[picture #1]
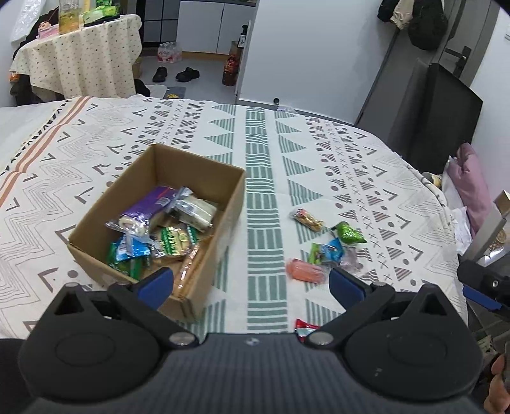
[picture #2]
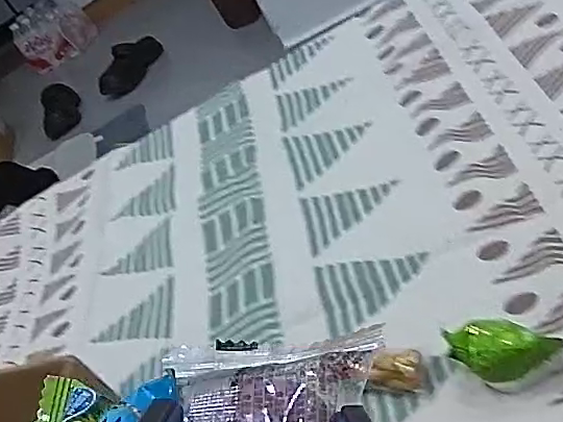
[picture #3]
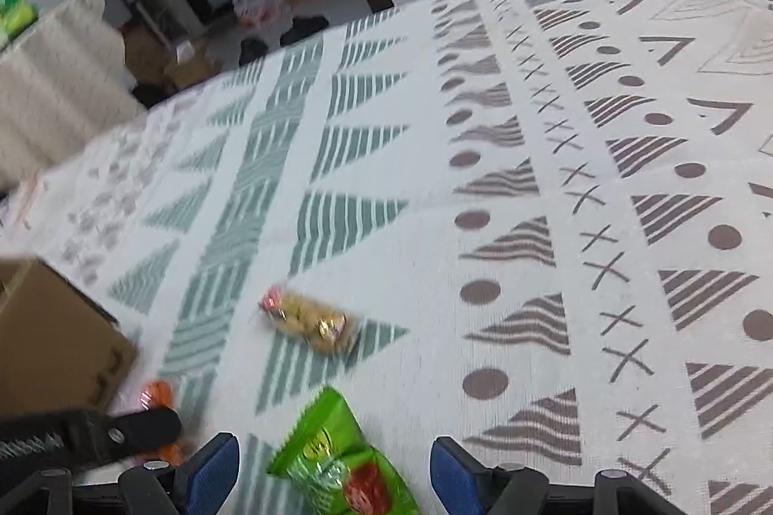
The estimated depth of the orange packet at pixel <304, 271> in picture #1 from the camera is 32.5 centimetres.
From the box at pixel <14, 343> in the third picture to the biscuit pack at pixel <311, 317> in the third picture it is 16.0 centimetres.
